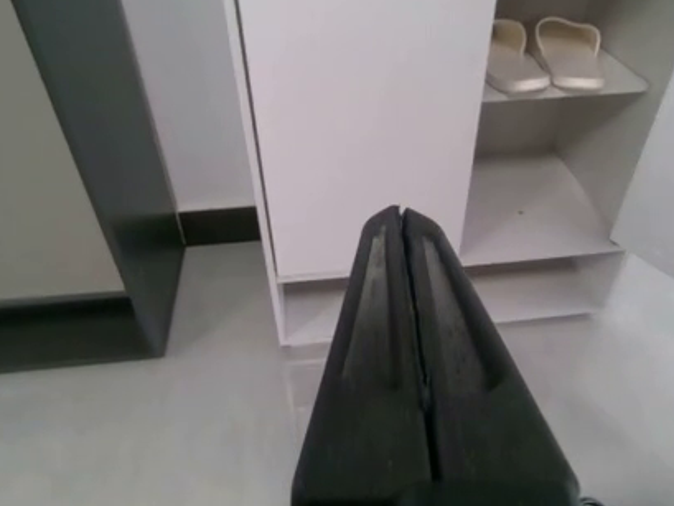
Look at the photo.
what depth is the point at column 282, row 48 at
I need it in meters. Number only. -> 0.519
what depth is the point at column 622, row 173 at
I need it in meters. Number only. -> 0.715
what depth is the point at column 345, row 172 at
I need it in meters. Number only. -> 0.616
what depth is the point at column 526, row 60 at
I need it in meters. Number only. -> 0.673
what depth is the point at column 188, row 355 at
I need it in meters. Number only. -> 0.805
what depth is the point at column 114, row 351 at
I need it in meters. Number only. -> 0.781
